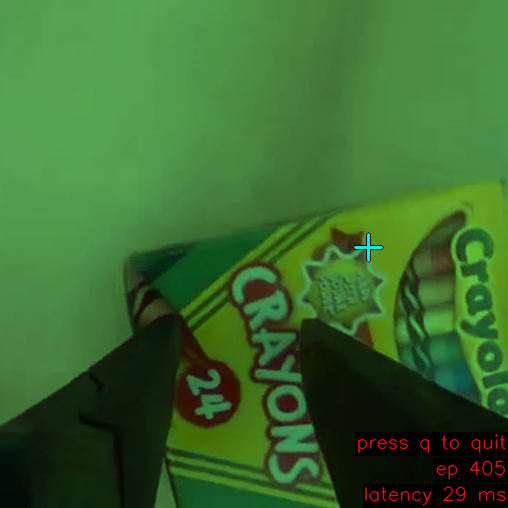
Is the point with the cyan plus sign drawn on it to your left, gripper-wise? no
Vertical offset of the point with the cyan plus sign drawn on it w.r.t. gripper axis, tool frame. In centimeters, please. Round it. 2 cm up
